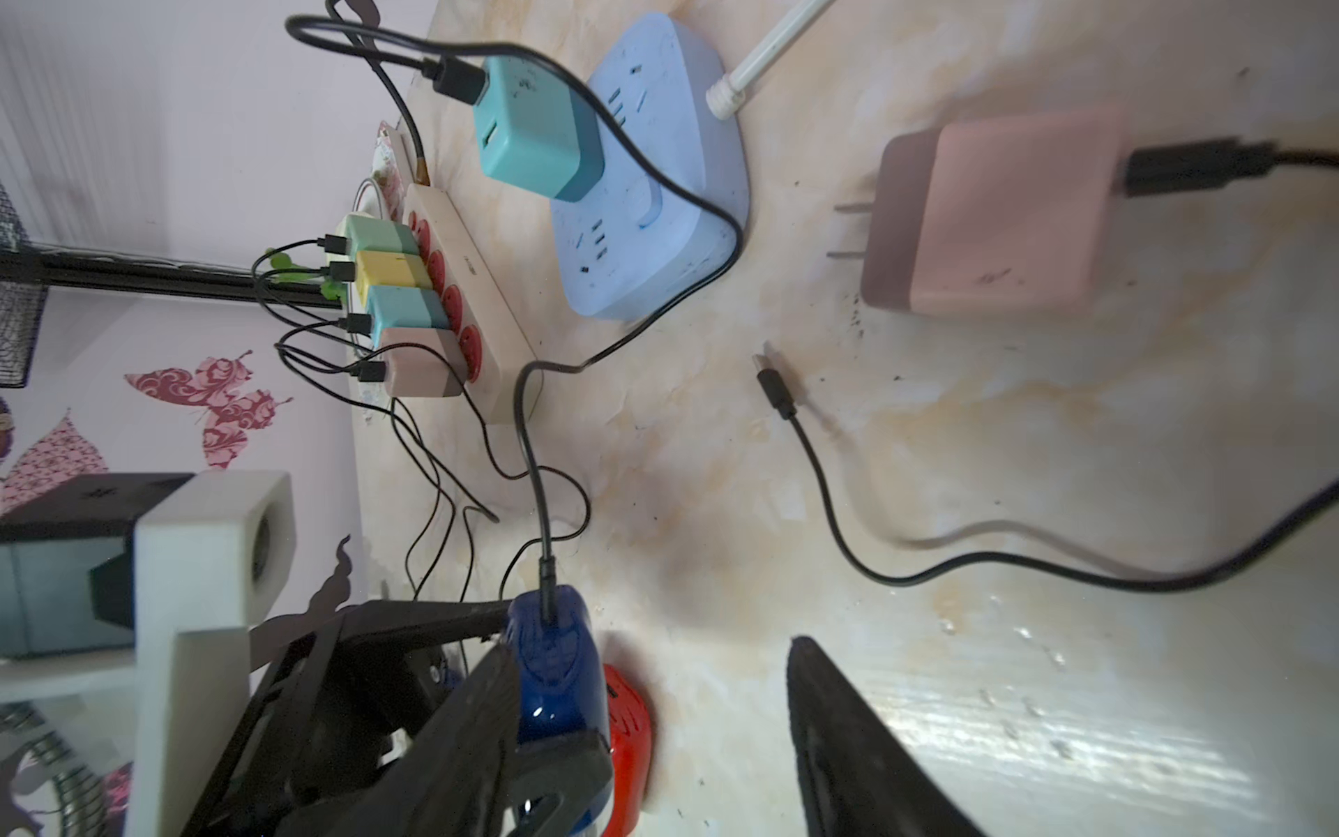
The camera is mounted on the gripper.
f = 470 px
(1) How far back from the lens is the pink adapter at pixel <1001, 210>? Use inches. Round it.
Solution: 4 in
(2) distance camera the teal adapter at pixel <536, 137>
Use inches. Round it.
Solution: 7 in
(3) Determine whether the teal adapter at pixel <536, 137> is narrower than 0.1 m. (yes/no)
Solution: yes
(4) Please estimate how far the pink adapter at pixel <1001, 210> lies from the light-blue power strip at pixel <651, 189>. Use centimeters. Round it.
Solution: 11 cm
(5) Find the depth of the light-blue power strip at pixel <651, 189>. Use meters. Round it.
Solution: 0.18 m
